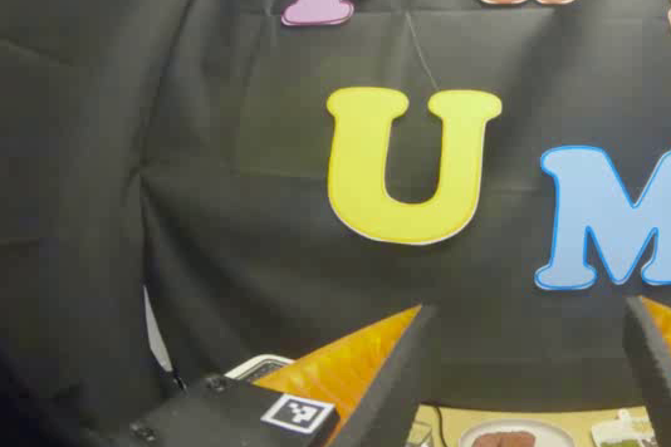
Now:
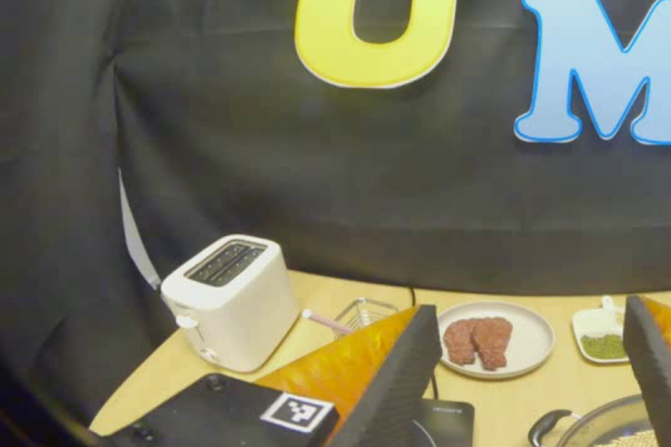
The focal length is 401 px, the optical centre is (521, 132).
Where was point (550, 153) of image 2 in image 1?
[569, 297]
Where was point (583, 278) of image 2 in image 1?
[601, 397]
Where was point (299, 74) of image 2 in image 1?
[331, 221]
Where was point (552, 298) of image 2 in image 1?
[572, 413]
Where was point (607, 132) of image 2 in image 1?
[620, 278]
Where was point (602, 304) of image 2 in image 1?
[618, 416]
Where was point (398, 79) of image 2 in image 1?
[429, 238]
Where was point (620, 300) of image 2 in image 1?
[635, 411]
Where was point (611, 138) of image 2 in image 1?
[623, 283]
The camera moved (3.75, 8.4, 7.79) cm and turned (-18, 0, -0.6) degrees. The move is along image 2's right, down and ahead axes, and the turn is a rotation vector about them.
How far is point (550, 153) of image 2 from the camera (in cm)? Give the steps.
In image 1: (569, 297)
Lens distortion: too large to triangulate
Depth by eye ~ 73.3 cm
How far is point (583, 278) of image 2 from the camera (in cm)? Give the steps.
In image 1: (601, 397)
Lens distortion: too large to triangulate
Depth by eye ~ 78.0 cm
